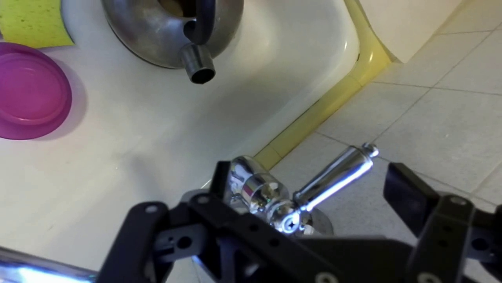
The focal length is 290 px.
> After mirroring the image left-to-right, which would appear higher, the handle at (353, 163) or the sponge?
The sponge.
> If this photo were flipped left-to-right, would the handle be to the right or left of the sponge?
Left.
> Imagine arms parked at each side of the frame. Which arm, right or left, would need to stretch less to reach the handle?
Right.
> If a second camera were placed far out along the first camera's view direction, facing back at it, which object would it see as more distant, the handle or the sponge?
The handle.
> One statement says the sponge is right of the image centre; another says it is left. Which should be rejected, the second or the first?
The first.
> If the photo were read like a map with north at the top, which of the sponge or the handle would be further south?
The handle.
